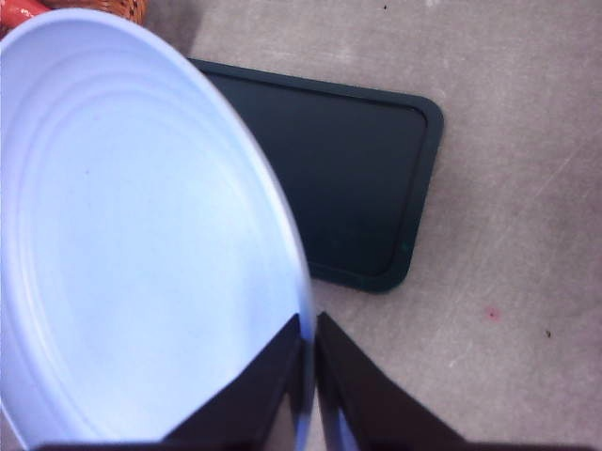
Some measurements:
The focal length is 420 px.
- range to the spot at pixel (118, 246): 17.4cm
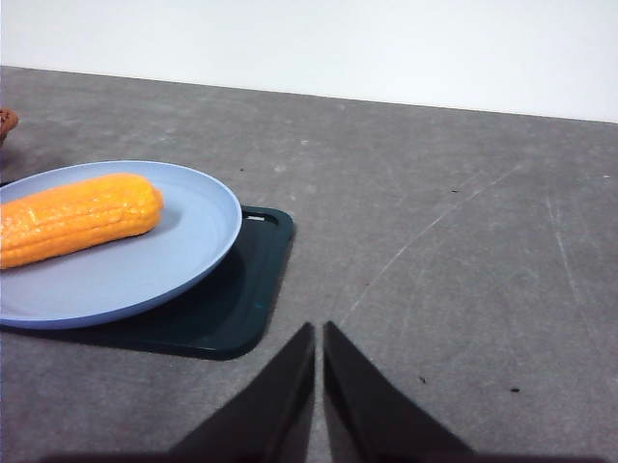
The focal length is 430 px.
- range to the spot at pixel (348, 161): 50.8cm
